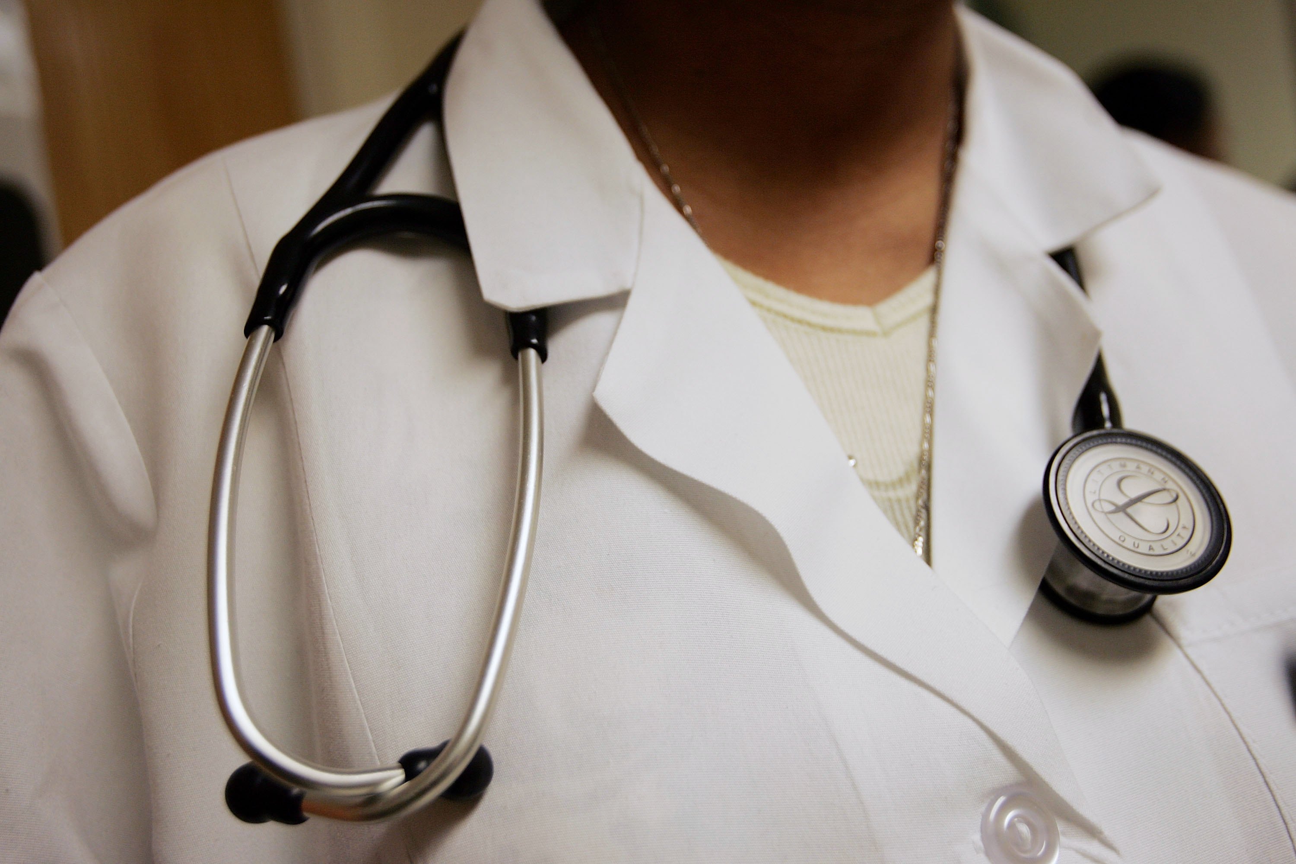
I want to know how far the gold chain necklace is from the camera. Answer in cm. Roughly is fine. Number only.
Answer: 26
